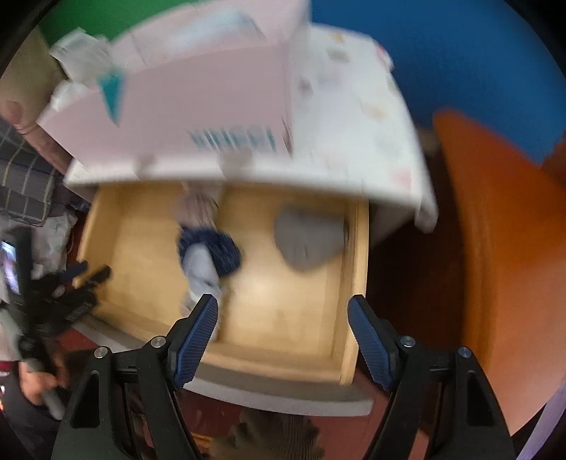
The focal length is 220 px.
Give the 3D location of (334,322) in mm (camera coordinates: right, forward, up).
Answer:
(71, 273, -111)

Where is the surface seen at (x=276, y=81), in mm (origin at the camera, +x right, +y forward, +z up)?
(-3, 107, 96)

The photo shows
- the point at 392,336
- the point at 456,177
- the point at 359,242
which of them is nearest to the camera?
the point at 392,336

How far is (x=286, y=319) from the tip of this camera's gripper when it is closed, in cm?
16.7

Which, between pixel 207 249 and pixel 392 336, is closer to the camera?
pixel 392 336

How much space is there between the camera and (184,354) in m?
0.07

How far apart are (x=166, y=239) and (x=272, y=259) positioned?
0.582 feet

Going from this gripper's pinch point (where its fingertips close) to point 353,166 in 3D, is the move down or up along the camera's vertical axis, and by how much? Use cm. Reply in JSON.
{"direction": "up", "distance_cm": 10.2}

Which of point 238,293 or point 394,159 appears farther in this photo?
point 238,293

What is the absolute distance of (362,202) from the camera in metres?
0.24

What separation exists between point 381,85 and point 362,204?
0.17m

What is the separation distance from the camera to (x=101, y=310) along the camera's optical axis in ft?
0.80

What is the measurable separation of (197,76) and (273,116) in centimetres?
6.1

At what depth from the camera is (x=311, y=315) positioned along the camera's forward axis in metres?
0.28

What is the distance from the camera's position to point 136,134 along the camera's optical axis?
0.493ft

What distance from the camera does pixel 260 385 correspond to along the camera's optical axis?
0.570ft

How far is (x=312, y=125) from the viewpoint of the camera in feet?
0.62

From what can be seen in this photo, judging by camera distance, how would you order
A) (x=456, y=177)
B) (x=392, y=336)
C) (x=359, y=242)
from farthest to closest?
(x=359, y=242) → (x=456, y=177) → (x=392, y=336)

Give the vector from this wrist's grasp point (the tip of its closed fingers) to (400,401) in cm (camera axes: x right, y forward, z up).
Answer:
(3.3, -8.7, -0.9)

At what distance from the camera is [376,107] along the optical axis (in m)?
0.20

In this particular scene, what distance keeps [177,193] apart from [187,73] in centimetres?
27.0

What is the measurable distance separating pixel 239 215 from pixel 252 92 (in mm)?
218

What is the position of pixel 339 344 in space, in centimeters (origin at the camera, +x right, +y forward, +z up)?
(6.7, 22.6, -12.2)

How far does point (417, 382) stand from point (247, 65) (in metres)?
0.17

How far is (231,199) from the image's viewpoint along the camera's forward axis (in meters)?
0.33

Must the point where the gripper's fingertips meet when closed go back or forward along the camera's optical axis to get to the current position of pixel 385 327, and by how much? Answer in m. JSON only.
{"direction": "back", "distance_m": 0.052}

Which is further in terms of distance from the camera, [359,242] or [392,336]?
[359,242]
